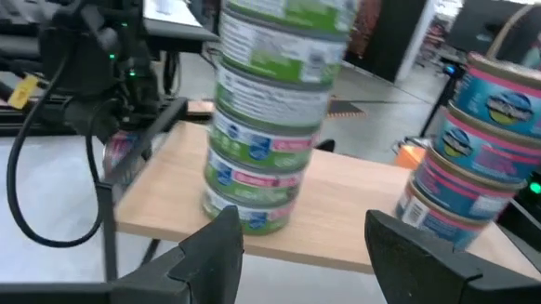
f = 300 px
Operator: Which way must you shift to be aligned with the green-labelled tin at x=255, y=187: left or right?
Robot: left
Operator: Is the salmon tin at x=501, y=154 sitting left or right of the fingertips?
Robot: right
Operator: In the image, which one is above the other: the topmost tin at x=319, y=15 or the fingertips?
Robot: the topmost tin at x=319, y=15
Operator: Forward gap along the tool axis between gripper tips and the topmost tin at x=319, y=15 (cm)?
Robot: 7.8
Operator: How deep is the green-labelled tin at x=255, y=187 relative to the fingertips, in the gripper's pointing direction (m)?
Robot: 0.099
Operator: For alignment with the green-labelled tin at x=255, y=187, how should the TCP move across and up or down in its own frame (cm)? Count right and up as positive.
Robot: -2.8, -3.1
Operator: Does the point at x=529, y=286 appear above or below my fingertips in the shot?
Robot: below
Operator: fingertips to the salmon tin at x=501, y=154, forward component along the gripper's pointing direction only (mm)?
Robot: 124
